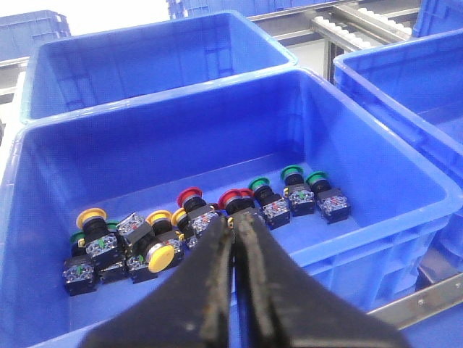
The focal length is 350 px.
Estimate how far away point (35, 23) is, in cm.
130.9
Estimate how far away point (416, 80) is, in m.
0.648
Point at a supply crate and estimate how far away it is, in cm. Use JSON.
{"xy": [84, 72], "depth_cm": 75.7}
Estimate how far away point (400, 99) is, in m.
0.662
